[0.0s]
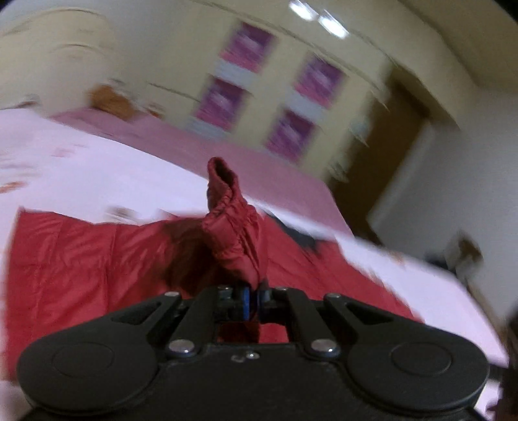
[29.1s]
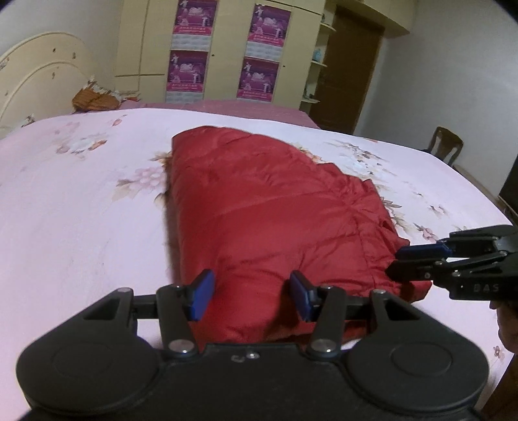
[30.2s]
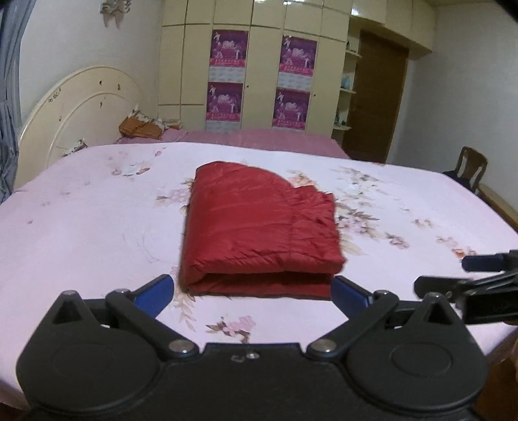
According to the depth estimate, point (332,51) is 7 ft from the camera.
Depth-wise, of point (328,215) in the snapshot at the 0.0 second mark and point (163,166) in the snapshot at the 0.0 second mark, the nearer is point (163,166) in the snapshot at the 0.0 second mark.
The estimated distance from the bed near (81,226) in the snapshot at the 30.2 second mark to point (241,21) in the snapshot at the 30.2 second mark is 8 ft.
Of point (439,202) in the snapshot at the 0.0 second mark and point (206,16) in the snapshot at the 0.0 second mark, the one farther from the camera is point (439,202) in the snapshot at the 0.0 second mark.
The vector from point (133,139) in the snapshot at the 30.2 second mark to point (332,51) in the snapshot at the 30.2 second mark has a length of 7 ft.
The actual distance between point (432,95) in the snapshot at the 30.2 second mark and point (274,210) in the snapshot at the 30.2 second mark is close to 11 ft.
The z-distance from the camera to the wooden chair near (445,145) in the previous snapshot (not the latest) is 6 ft.
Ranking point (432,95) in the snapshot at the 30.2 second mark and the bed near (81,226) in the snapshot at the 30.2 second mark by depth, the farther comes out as point (432,95) in the snapshot at the 30.2 second mark.
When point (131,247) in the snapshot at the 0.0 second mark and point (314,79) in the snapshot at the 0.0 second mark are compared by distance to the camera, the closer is point (131,247) in the snapshot at the 0.0 second mark.
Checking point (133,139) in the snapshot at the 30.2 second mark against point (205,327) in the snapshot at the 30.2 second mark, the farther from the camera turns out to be point (133,139) in the snapshot at the 30.2 second mark.
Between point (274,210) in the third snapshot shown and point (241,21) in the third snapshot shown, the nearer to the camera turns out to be point (274,210) in the third snapshot shown.
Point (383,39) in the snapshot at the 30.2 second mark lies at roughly 7 ft from the camera.
